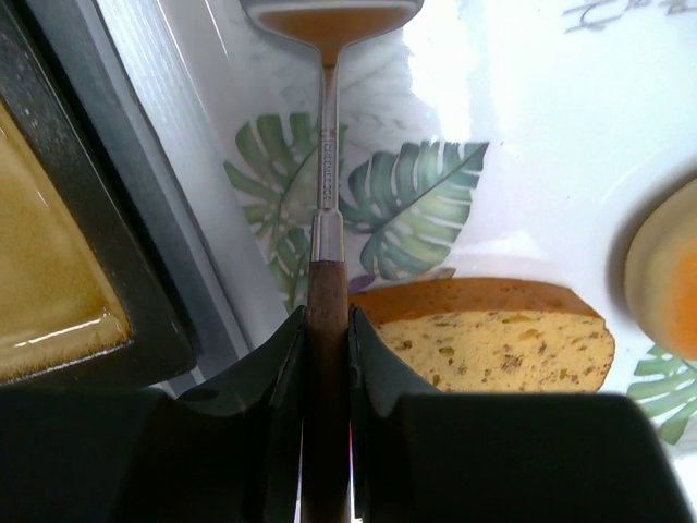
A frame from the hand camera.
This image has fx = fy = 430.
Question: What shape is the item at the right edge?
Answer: Rounded, with a curved edge.

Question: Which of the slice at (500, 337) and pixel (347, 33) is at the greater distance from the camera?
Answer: the slice at (500, 337)

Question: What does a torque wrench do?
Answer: It tightens a bolt or nut to a chosen amount of turning force.

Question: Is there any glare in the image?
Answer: Yes, there are bright reflections on the shiny white surface near the top.

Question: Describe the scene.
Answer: A gripper with dark fingers holds a utensil with a wooden handle and a metal end over a glossy white tray printed with green leaves. A slice of what looks like bread or cake lies on the tray, with a rounded pale and orange item at the right. On the left is part of a dark-rimmed container with a shiny yellow-brown surface inside.

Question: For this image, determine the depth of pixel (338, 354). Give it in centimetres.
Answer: 11.4 cm

